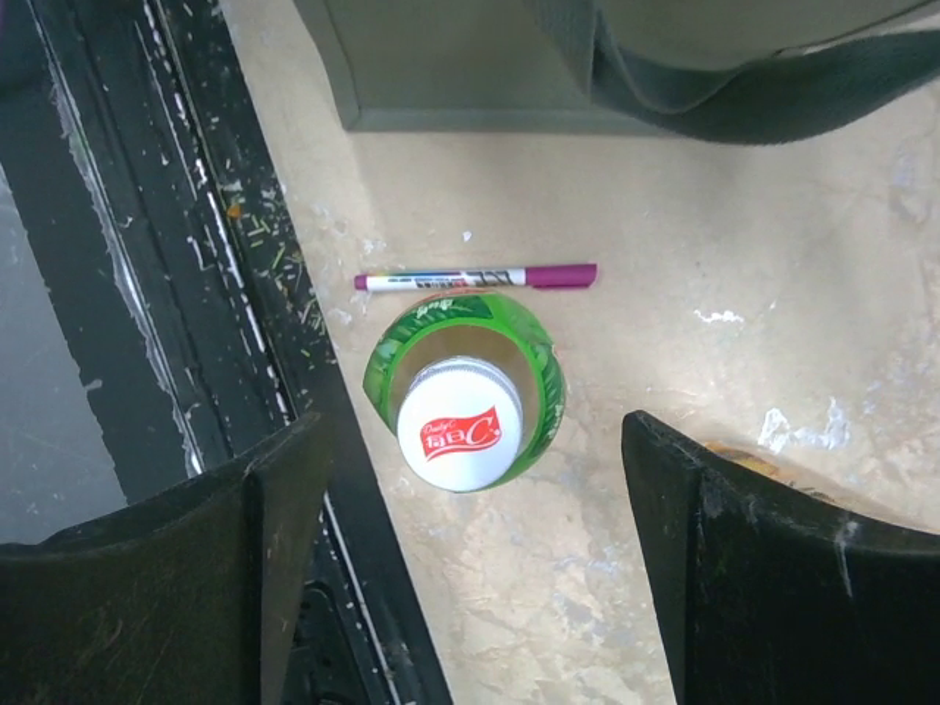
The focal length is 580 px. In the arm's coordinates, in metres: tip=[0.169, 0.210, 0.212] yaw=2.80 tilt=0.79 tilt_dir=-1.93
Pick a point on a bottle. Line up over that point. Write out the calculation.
Bottle: pixel (464, 381)
Going straight down, the gripper lands at: (475, 421)
Offset right in the picture: about -0.003 m
Offset up in the picture: about 0.014 m
Picture right, in the arm's axes = (cos(yaw), sin(yaw)) = (cos(2.80), sin(2.80)) = (-0.942, 0.335)
Picture up, in the arm's axes = (-sin(yaw), cos(yaw)) = (-0.335, -0.942)
Move = offset right * picture right + offset up * picture up = -0.003 * (-0.942, 0.335) + 0.014 * (-0.335, -0.942) = (-0.002, -0.014) m
Goal = tip + move = (0.169, 0.210) + (-0.002, -0.014) = (0.167, 0.196) m
Length of the move = sqrt((-0.002)^2 + (-0.014)^2) = 0.014 m
Lined up before moving (within 0.02 m)? 0.014 < 0.02, so yes
